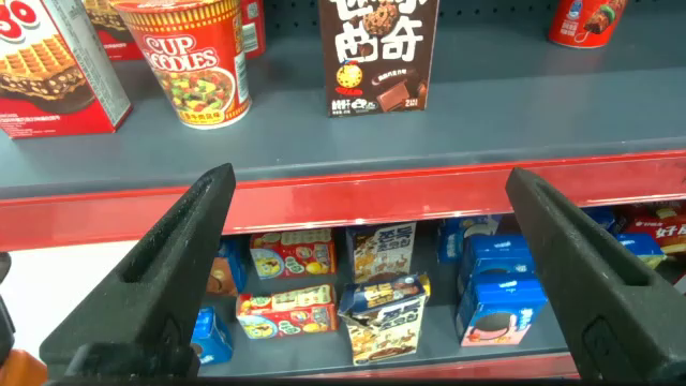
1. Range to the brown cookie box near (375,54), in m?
Along the camera's viewing axis, the brown cookie box near (375,54) is 0.287 metres out.
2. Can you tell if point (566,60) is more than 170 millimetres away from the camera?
yes
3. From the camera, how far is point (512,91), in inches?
Point (512,91) appears at a camera distance of 13.9 inches.
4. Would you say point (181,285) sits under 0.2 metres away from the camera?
yes
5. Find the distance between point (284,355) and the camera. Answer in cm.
The camera sees point (284,355) at a depth of 57.4 centimetres.
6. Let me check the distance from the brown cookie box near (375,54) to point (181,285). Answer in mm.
The actual distance between the brown cookie box near (375,54) and point (181,285) is close to 252 millimetres.
